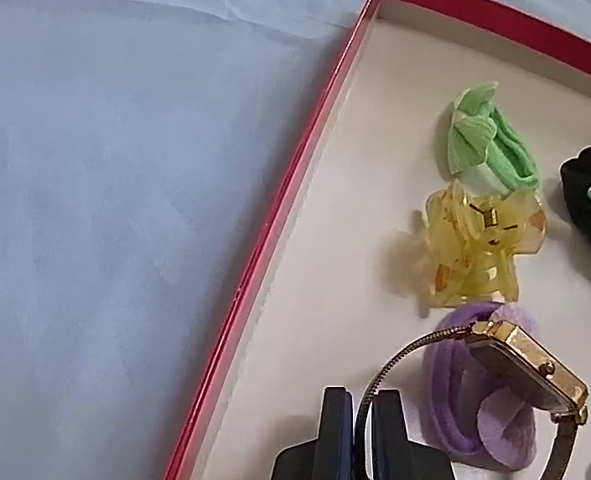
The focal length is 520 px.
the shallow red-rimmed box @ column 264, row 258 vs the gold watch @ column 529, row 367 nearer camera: The gold watch.
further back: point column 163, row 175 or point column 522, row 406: Point column 163, row 175.
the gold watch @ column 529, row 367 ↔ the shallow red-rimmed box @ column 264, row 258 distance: 7.4 cm.
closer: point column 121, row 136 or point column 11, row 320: Point column 11, row 320.
